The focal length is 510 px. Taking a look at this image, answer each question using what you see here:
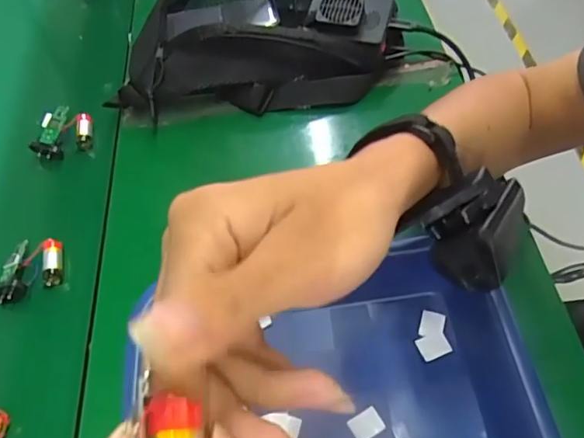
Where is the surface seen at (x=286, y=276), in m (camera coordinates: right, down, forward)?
(-0.002, 0.017, 0.156)

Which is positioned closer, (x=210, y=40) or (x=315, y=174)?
(x=315, y=174)

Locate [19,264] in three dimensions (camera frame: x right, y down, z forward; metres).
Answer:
(-0.226, 0.037, 0.418)

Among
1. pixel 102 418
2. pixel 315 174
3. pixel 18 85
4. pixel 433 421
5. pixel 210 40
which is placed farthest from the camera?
pixel 18 85

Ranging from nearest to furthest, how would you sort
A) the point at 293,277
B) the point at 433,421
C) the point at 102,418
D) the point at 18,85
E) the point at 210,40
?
1. the point at 293,277
2. the point at 433,421
3. the point at 210,40
4. the point at 102,418
5. the point at 18,85

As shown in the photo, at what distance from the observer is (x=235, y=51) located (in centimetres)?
48.1

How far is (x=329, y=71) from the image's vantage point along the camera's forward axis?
1.590 ft

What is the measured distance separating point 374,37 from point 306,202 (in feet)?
1.15

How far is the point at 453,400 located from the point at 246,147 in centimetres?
28.6

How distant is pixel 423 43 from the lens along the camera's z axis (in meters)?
0.51

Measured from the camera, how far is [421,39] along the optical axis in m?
0.51

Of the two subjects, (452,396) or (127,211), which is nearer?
(452,396)

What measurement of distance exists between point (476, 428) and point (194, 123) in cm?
35.7

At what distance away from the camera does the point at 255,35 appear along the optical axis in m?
0.47

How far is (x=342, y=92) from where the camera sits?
485 millimetres

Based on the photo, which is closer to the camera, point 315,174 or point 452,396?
point 315,174

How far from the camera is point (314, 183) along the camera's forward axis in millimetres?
179

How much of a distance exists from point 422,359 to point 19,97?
2.368 feet

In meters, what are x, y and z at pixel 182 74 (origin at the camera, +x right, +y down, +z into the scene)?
(-0.108, -0.144, 0.495)

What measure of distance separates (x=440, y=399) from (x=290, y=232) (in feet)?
0.76

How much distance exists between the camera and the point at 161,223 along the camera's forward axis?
49.8 centimetres

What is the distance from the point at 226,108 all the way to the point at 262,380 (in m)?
0.38

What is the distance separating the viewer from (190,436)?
0.13 m
